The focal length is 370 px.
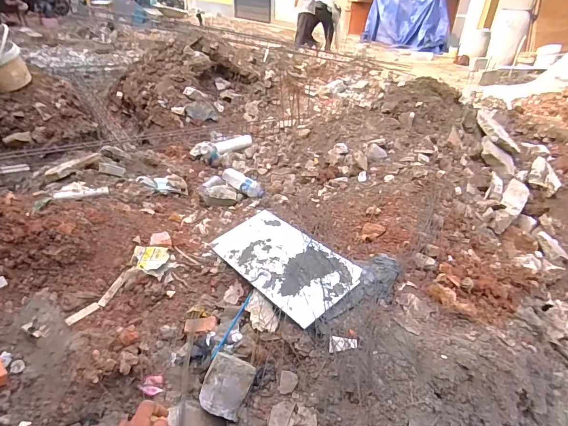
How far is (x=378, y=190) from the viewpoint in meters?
1.416

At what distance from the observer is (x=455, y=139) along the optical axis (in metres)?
1.967

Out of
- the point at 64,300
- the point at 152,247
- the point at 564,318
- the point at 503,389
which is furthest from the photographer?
the point at 564,318

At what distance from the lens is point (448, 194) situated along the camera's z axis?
1533 millimetres

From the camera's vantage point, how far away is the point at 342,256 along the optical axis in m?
1.140

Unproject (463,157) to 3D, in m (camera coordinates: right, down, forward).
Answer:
(0.917, -0.279, 1.906)

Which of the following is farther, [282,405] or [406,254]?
[406,254]

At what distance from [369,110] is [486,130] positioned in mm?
660

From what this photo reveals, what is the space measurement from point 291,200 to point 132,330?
31.90 inches

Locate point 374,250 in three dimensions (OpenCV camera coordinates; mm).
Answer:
(282, 120, 1154)

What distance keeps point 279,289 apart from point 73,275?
0.634 m

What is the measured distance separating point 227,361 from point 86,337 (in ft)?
1.316

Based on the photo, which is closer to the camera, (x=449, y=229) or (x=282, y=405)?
(x=282, y=405)

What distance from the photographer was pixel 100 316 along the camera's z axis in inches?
40.94

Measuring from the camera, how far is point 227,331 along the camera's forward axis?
98.4 cm

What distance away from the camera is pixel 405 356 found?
82.9 centimetres

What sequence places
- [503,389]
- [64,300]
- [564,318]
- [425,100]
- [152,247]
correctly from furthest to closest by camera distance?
[425,100], [564,318], [152,247], [64,300], [503,389]

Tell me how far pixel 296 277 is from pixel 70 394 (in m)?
0.625

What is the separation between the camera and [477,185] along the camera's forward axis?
6.044 ft

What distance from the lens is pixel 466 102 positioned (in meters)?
2.118

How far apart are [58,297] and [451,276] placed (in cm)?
115.4

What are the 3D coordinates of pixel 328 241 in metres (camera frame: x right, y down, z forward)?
(0.145, 0.095, 1.208)
